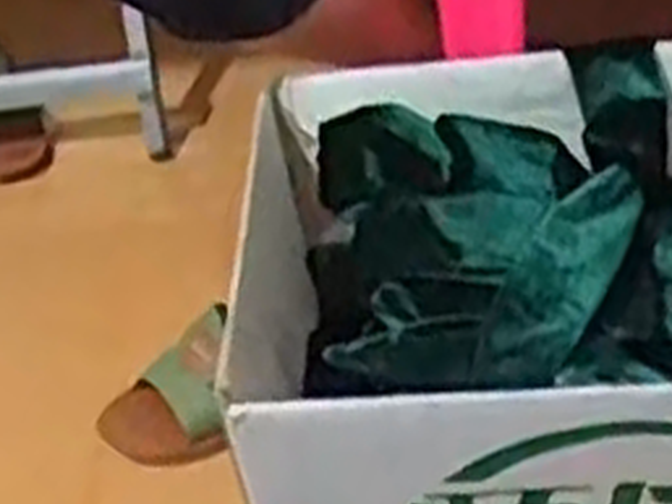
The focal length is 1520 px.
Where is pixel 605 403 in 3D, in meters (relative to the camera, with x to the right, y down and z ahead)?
(0.132, 0.075, 0.740)

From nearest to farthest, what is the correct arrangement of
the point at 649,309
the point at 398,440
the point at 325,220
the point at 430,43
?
the point at 398,440
the point at 649,309
the point at 325,220
the point at 430,43

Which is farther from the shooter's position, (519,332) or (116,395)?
(116,395)

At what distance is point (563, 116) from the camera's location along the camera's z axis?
91.1 cm

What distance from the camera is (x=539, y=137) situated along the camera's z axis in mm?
905

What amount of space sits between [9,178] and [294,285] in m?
0.460

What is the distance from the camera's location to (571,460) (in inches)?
30.23

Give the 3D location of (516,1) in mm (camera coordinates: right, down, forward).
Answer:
(116, -161, 975)

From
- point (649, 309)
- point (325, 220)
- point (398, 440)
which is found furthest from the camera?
point (325, 220)

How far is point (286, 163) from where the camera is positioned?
0.938m

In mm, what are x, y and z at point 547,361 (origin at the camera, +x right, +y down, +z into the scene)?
(114, 59, 815)

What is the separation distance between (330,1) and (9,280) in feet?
1.273

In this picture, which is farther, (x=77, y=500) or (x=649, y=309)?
(x=77, y=500)

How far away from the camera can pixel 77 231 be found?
125.8 cm

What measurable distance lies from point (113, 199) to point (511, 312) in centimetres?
53.4

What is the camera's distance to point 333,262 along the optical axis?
0.950 metres

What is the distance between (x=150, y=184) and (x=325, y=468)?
21.27 inches

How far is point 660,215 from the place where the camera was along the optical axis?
34.84 inches

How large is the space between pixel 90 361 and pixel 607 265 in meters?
0.449

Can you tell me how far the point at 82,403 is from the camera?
1.112 m

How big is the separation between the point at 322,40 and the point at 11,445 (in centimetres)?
36.5

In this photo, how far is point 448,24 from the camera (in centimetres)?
102.0

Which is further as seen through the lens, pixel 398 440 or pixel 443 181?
pixel 443 181
